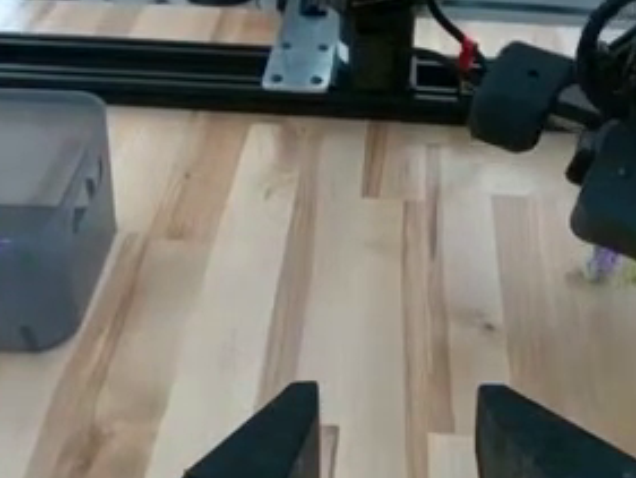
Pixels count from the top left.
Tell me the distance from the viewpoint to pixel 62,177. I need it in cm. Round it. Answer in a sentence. Along the camera's viewing axis, pixel 62,177 is 48 centimetres out.
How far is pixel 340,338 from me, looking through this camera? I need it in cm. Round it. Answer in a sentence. In this image, the depth of pixel 340,338 is roughly 40 centimetres.
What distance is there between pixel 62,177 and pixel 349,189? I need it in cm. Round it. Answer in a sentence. The vector from pixel 62,177 to pixel 349,189 has a length of 19 centimetres.
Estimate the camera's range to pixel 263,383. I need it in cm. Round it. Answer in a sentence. In camera coordinates, pixel 263,383 has a depth of 37 centimetres.
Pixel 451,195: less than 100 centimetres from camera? yes
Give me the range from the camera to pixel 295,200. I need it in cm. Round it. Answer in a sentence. Looking through the camera, pixel 295,200 is about 49 centimetres away.
